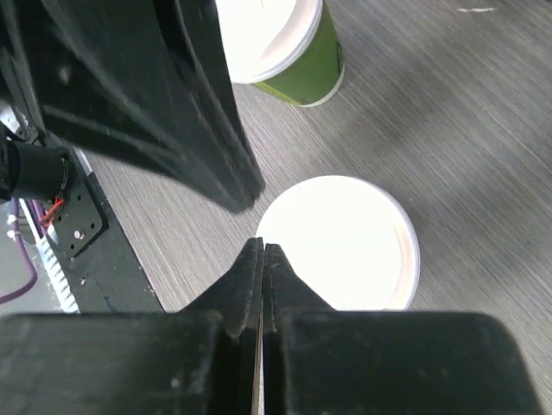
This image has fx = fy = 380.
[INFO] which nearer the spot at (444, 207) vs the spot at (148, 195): the spot at (444, 207)
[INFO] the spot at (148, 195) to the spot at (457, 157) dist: 29.3 centimeters
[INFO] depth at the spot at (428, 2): 29.4 centimeters
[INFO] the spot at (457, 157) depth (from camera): 27.8 centimeters
